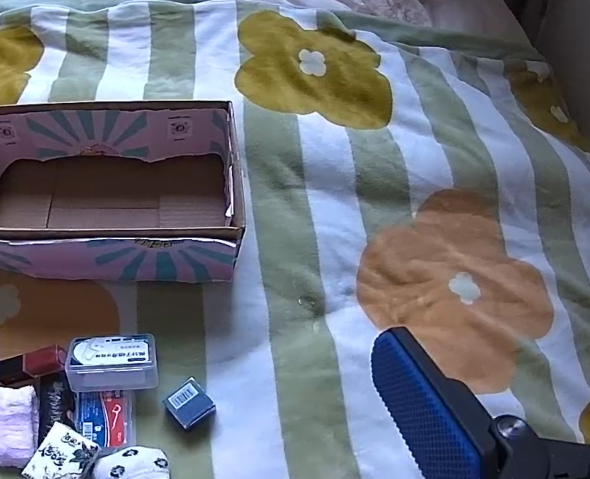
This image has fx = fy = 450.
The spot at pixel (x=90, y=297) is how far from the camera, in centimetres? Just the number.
45.0
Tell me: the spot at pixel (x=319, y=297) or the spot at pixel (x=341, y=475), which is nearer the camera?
spot at pixel (x=341, y=475)
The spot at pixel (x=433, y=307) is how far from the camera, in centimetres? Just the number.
52.5
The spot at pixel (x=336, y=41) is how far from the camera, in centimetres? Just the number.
69.6
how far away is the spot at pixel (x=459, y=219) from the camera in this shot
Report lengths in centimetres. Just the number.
58.2
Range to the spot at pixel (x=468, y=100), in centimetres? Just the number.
64.9
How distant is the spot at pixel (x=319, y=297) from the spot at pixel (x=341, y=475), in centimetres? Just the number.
20.6
